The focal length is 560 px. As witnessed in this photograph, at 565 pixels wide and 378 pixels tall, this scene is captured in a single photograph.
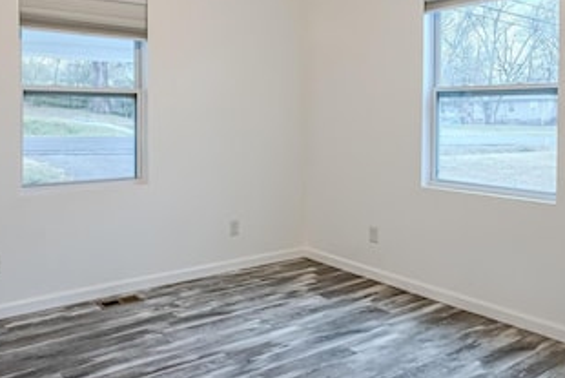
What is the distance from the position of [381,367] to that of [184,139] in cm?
214

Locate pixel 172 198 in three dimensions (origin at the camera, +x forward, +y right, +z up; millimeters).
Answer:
(4213, -840, -59)

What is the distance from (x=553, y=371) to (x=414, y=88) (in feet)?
6.32

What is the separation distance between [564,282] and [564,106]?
3.27 ft

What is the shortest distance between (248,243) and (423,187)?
59.5 inches

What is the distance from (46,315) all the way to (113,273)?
0.55 metres

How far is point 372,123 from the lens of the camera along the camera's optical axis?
437 cm

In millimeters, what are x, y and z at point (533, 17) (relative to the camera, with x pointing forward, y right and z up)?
(3477, 1529, 1063)

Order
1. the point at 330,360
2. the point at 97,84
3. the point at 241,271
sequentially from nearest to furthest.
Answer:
the point at 330,360
the point at 97,84
the point at 241,271

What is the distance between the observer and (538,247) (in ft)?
11.6

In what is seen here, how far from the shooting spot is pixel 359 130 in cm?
448

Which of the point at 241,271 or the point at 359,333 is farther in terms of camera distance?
the point at 241,271

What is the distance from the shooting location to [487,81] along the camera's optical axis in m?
3.74

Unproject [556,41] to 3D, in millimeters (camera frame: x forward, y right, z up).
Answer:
(3356, 1601, 879)

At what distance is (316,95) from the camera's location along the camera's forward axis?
484 centimetres

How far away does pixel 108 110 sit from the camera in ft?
12.8

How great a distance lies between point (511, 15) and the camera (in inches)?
141

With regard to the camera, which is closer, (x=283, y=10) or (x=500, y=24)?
(x=500, y=24)

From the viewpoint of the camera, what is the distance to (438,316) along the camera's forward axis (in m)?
3.79

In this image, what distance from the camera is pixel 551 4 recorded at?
3.37 metres

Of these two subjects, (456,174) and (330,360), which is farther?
(456,174)

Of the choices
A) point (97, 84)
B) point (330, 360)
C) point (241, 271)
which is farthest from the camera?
point (241, 271)

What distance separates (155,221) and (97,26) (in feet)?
4.82
